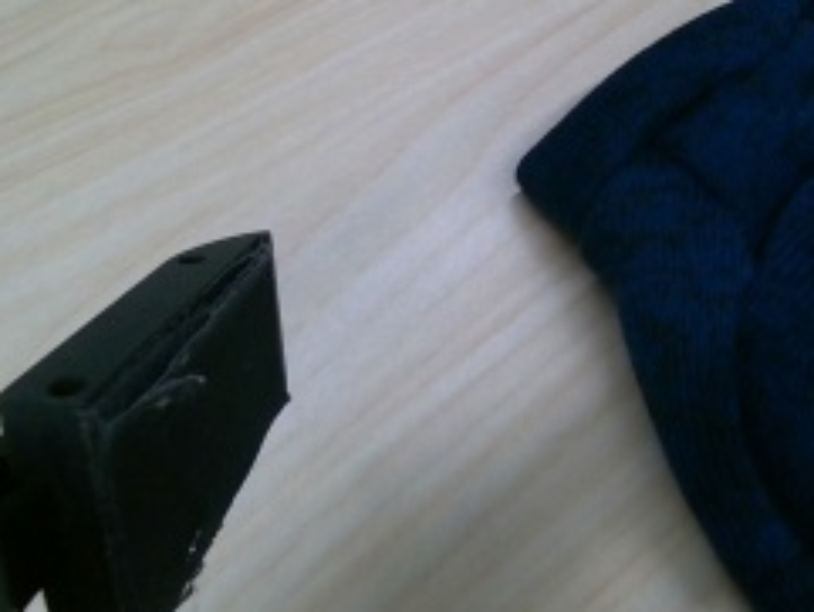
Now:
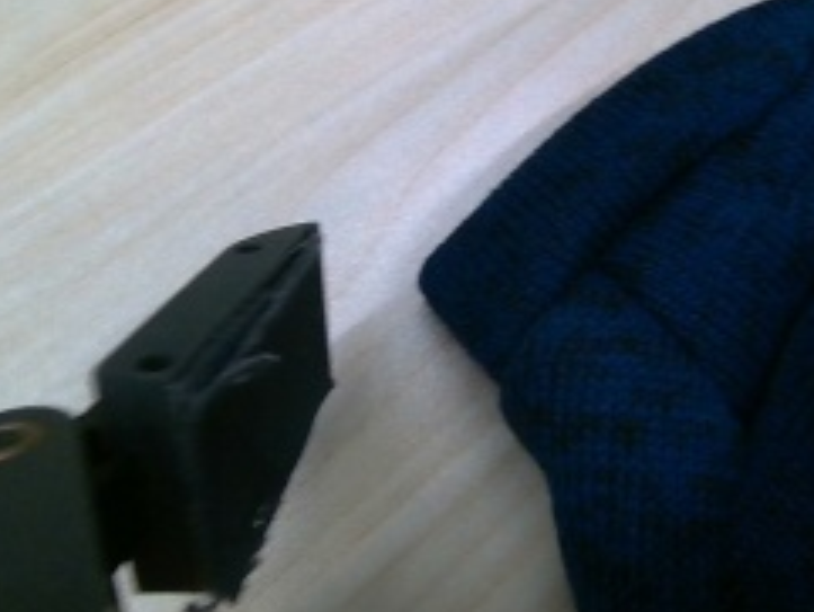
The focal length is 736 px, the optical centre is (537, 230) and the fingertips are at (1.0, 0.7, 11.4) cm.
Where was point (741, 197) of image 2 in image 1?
[746, 106]
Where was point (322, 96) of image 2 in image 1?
[436, 57]
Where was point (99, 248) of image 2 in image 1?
[280, 150]
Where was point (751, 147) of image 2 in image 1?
[752, 77]
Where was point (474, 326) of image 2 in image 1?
[561, 192]
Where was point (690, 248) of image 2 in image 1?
[713, 132]
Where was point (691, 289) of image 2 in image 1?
[715, 156]
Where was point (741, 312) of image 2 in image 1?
[748, 172]
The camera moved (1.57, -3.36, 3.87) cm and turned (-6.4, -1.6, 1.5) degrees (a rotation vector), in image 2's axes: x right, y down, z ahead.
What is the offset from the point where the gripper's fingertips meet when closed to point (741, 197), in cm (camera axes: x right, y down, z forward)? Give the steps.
In image 1: (746, 106)
Lens distortion: small
Corrected for the turn = (746, 106) rotated by (6.4, 1.6, -1.5) degrees = (770, 12)
Parallax in y = 12 - 197 = -185 px
Pixels from centre = 12 - 230 = -218 px
Depth = (focal length * move down - pixels from centre * move ahead) / parallax = (736 * (-3.36) - (-218) * 3.87) / (-185) = (-2472.96 - (-843.66)) / (-185) = -1629.3 / (-185) = 8.8 cm
Right of the camera = (x - centre x) * depth / focal length = (741 - 537) * 8.8 / 736 = 2.4 cm
Down from the camera = (y - centre y) * depth / focal length = (197 - 230) * 8.8 / 736 = -0.4 cm
From the fingertips = (right, down, depth) - fingertips = (2.4, -0.4, 8.8) - (1.0, 0.7, 11.4) = (1.4, -1.1, -2.6) cm
Between the fingers? no
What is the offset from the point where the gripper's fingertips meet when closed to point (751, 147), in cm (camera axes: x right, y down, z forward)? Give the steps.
In image 1: (752, 77)
Lens distortion: small
Corrected for the turn = (752, 77) rotated by (6.4, 1.6, -1.5) degrees = (776, -19)
Parallax in y = -19 - 147 = -166 px
Pixels from centre = -19 - 230 = -249 px
Depth = (focal length * move down - pixels from centre * move ahead) / parallax = (736 * (-3.36) - (-249) * 3.87) / (-166) = (-2472.96 - (-963.63)) / (-166) = -1509.33 / (-166) = 9.1 cm
Right of the camera = (x - centre x) * depth / focal length = (751 - 537) * 9.1 / 736 = 2.6 cm
Down from the camera = (y - centre y) * depth / focal length = (147 - 230) * 9.1 / 736 = -1.0 cm
From the fingertips = (right, down, depth) - fingertips = (2.6, -1.0, 9.1) - (1.0, 0.7, 11.4) = (1.6, -1.7, -2.3) cm
Between the fingers? no
